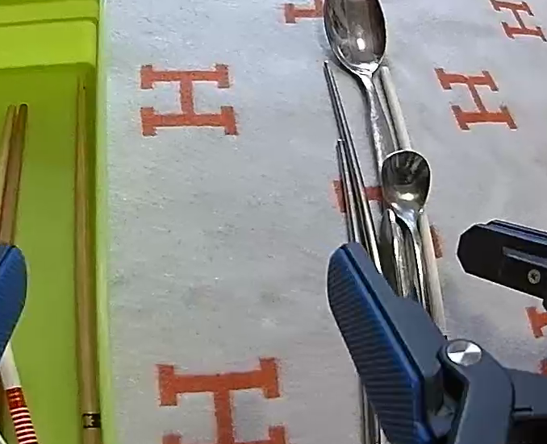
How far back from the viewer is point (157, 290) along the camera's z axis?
7.67 inches

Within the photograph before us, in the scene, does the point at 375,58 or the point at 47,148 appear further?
the point at 375,58

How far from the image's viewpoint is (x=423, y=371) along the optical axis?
0.083 meters

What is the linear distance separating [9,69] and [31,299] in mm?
124

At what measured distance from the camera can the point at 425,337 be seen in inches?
3.62

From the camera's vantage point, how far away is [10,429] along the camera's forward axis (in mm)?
150

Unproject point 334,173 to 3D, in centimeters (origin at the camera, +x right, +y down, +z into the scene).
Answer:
(2.9, -2.2, 23.6)

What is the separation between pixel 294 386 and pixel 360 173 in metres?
0.104

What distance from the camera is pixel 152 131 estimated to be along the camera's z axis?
225 millimetres

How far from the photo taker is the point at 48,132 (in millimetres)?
211

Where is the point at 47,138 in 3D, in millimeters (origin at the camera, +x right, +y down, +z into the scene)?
(-104, -37, 209)

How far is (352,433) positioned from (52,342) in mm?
123

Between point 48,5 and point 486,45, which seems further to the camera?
point 486,45

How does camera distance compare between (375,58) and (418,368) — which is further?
(375,58)

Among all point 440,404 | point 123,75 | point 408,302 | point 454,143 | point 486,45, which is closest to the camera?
point 440,404

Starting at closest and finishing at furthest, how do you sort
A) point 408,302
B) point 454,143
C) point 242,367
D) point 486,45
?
point 408,302
point 242,367
point 454,143
point 486,45

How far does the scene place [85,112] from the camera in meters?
0.217

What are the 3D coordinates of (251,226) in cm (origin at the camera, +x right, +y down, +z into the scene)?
(-1.0, 0.2, 21.5)

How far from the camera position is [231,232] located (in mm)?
212

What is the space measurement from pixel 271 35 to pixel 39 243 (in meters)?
0.171

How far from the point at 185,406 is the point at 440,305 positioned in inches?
4.52

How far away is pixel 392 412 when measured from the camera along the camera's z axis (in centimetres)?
8.6

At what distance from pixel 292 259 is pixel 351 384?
0.060 meters
